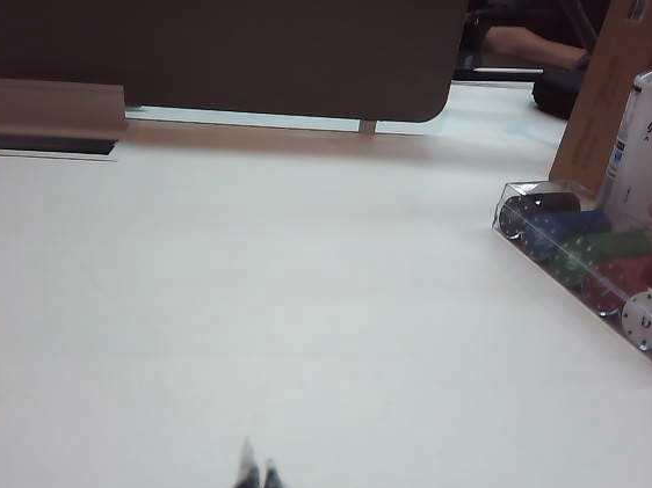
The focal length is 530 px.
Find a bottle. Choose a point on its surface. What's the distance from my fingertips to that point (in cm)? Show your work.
Where the fingertips would meet: at (260, 481), depth ≈ 9.6 cm
Bottle: at (650, 144), depth ≈ 43.5 cm
Ahead = object depth − fingertip depth = 43.5 − 9.6 = 33.9 cm
Right of the fingertips ≈ 28.9 cm
Down from the fingertips ≈ -14.6 cm
Distance = √(ahead² + right² + down²) = √(33.9² + 28.9² + (-14.6)²) = 46.9 cm
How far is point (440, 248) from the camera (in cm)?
48.2
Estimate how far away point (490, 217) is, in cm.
54.7
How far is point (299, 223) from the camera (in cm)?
50.2
